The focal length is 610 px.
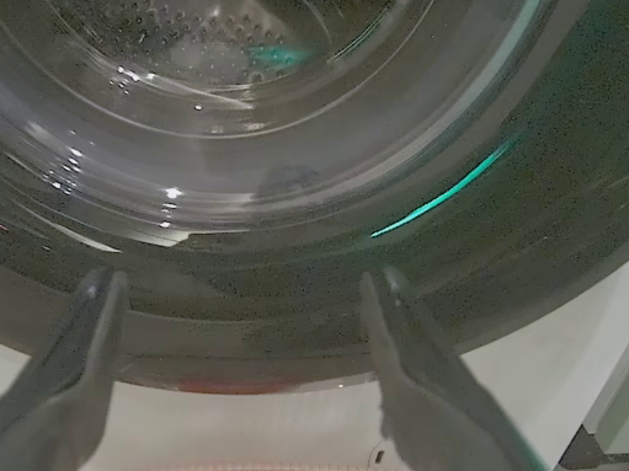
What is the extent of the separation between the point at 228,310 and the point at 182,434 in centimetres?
17.4

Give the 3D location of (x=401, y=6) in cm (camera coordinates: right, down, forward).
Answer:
(4.3, -11.5, 30.6)

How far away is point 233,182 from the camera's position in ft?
1.140

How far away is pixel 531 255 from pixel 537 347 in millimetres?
141

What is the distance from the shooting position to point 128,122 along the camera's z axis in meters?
0.334

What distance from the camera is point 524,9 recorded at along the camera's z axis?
27.9cm

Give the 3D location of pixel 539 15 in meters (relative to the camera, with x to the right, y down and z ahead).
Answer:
(0.099, -0.098, 0.276)

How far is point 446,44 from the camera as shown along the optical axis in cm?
30.4

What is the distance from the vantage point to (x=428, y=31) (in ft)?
1.006

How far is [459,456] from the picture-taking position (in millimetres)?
76

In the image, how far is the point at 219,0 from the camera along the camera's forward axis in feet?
0.996

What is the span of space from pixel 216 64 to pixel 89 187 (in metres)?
0.098

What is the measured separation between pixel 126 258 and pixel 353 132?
141 millimetres

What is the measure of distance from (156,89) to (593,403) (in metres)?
0.444

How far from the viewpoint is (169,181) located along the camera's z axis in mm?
344

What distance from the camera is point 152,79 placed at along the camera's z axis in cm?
32.6

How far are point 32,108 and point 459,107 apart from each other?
0.737 ft

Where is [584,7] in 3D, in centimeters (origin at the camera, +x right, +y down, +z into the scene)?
(11.5, -9.8, 26.8)
